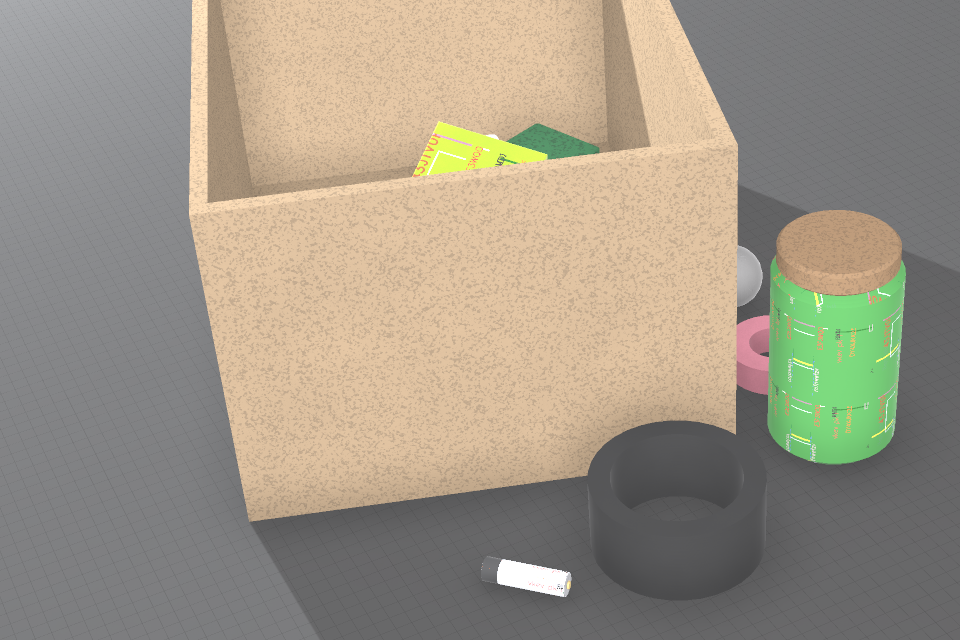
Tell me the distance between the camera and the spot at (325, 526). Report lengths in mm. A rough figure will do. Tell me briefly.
I'd estimate 1111 millimetres.

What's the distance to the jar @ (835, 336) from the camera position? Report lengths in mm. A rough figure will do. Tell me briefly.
I'd say 1059 millimetres.

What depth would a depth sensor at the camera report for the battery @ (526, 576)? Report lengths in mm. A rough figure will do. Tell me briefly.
1045 millimetres or so.

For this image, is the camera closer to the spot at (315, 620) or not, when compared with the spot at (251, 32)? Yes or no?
yes

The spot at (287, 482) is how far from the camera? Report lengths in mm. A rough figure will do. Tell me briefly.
Roughly 1106 millimetres from the viewpoint.

